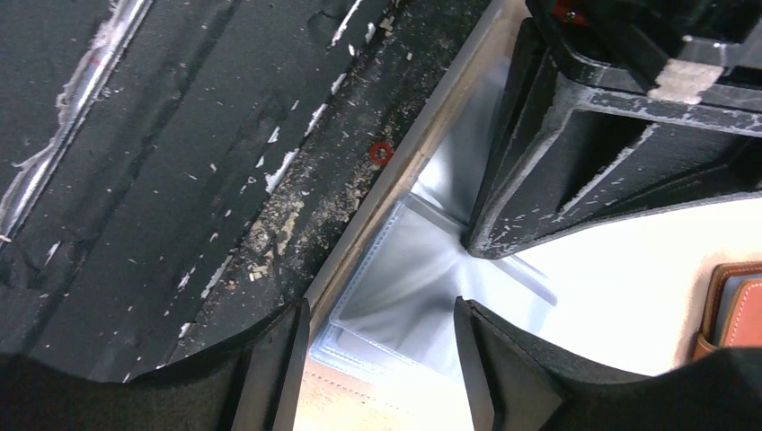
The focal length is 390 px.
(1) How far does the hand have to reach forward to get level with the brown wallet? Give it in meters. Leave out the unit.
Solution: 0.013
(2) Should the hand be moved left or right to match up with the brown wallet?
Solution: right
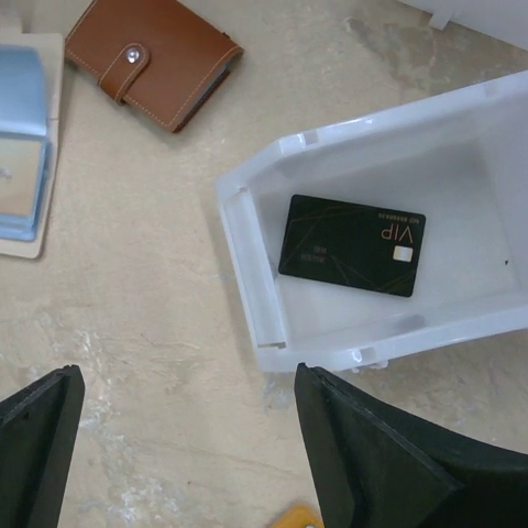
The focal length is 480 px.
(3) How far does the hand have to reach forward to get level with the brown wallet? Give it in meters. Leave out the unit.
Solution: 0.238
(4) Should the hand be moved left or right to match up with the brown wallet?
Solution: left
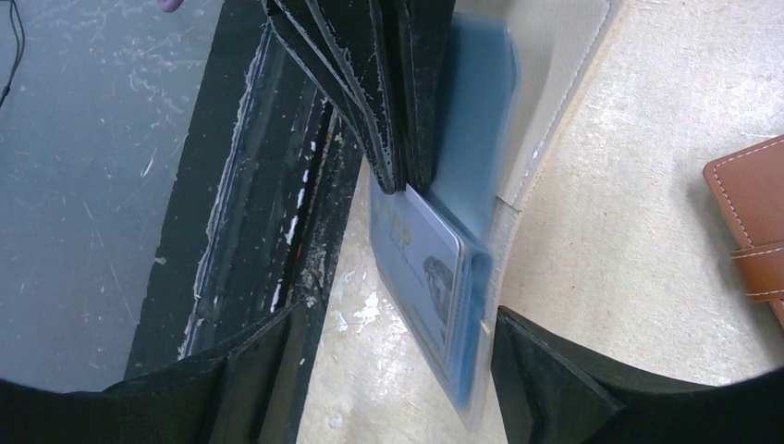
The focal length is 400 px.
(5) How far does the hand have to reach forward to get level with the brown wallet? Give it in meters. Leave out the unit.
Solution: 0.045
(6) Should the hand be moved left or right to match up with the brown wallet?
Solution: right
